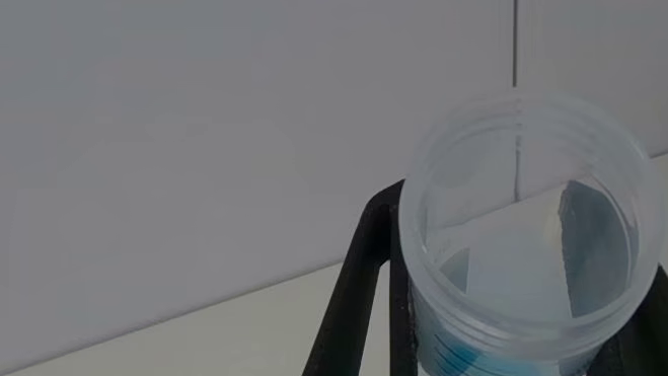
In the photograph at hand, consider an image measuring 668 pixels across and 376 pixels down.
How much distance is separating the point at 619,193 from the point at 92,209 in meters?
0.340

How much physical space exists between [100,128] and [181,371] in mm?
154

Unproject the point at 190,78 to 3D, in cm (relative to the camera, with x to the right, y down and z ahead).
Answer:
(-7.2, -5.6, 35.5)

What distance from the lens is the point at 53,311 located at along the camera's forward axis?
1.367 ft

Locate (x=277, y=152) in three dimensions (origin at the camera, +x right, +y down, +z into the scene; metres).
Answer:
(-0.031, -0.020, 0.394)

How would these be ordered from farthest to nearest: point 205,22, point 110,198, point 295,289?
point 295,289 → point 110,198 → point 205,22

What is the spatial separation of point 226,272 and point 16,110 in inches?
6.05

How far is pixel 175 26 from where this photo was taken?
1.107 ft

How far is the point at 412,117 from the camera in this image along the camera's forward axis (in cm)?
40.3

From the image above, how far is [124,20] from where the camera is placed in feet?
1.084

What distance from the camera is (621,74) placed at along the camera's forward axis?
1.408 feet

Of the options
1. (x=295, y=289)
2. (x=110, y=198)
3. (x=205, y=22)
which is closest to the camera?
(x=205, y=22)

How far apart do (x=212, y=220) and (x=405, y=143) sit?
127mm

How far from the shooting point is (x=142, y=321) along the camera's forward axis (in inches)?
17.31

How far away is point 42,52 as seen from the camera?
0.330m

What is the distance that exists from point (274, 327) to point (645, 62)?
308 mm

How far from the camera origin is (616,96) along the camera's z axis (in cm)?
43.9

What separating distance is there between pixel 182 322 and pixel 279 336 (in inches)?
2.67

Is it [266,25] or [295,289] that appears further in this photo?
[295,289]

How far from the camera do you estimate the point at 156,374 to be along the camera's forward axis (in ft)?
1.352

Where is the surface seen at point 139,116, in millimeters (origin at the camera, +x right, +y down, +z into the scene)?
(-98, -36, 359)

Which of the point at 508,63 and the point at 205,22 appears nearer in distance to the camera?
the point at 205,22

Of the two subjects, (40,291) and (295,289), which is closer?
(40,291)
